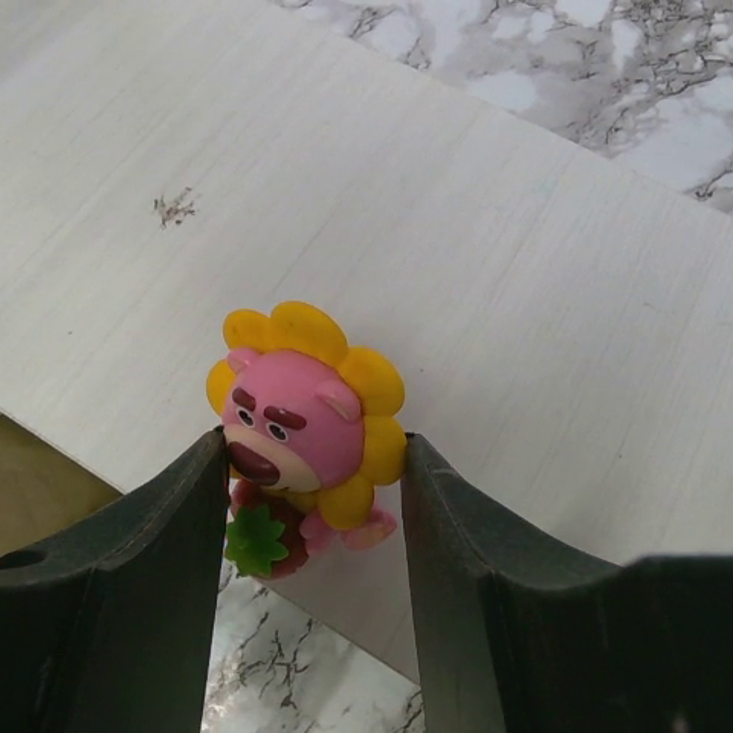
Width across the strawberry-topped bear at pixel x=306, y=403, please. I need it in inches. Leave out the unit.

1.5

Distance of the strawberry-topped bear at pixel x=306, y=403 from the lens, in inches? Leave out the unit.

5.1

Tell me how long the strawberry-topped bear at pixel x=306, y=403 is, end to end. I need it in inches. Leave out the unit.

2.4

